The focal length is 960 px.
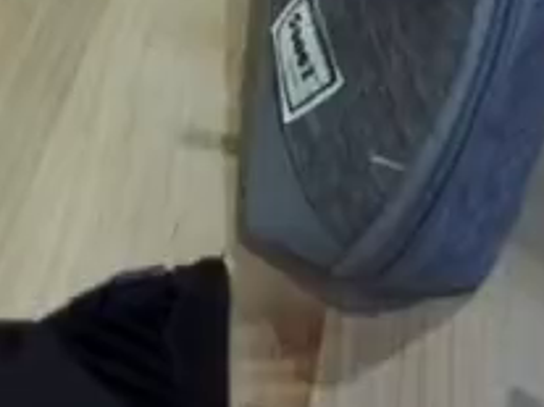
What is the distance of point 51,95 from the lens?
0.957 feet

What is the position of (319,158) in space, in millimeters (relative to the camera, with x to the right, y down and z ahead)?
(12, -12, 251)

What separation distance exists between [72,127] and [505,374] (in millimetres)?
146

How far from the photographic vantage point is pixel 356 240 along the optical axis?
24.5cm

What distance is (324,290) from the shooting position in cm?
27.5

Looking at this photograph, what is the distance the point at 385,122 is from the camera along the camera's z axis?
238 millimetres

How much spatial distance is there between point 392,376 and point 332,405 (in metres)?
0.021

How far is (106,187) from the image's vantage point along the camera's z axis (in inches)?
10.92

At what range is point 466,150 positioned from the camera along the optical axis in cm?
22.7

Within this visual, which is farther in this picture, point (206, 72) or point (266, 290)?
point (206, 72)

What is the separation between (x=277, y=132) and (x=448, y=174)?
0.182 feet

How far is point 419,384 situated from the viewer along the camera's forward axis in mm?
266

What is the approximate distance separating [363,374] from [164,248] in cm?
6.6

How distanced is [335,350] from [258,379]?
0.024m

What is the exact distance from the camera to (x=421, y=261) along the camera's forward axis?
24.6 centimetres

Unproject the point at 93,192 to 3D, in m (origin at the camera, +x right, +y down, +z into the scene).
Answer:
(-0.052, -0.003, 0.276)

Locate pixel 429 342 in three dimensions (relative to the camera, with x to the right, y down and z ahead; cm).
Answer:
(4.5, 4.0, 27.4)

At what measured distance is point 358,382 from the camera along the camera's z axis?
262mm
